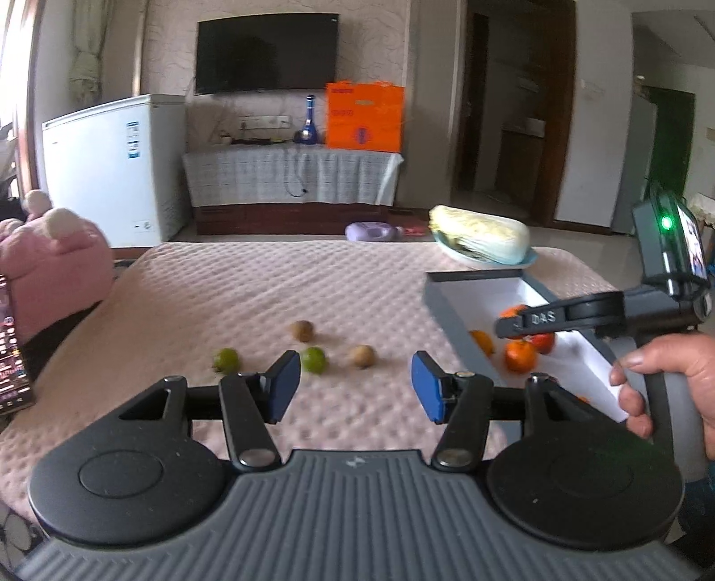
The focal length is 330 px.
- Distance, pixel column 483, row 285 to pixel column 447, row 93 in feet? Number only.
= 6.4
- How far does pixel column 483, row 285 lie from the point of view of this shot in feet? Number only.
= 1.6
- Along the camera's optical axis, how much farther is pixel column 263, row 166 than pixel column 481, row 348 in feet? Number only.
= 4.4
- Depth reading at pixel column 548, row 165 in feet? Number only.
= 7.7
- Which one's nearer, pixel column 406, row 81 or pixel column 158, row 178?
= pixel column 158, row 178
- Now find how far pixel column 158, row 178 is from pixel column 548, row 165. (in feet) Number only.
= 9.3
- How distant is pixel column 481, row 348 from pixel column 263, row 166 in feet? Number only.
= 5.4
